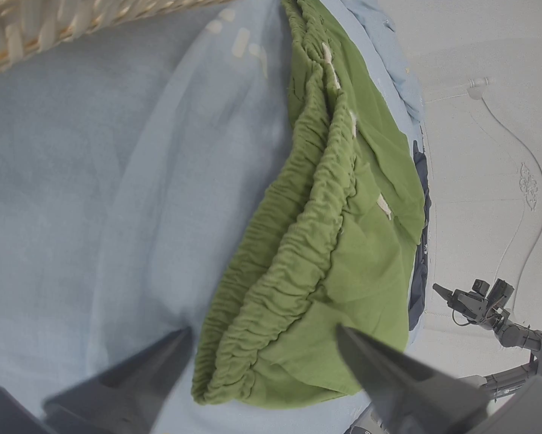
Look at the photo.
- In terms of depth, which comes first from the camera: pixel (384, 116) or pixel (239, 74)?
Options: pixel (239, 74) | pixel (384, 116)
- pixel (239, 74)
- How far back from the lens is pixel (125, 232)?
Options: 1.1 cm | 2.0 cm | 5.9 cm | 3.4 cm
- 5.9 cm
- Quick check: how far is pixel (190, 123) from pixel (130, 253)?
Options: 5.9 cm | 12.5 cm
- 5.9 cm
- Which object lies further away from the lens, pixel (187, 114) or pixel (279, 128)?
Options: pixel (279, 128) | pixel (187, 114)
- pixel (279, 128)
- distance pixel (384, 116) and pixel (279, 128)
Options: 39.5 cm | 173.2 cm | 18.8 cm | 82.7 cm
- 18.8 cm
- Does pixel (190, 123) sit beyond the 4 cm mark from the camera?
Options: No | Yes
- Yes
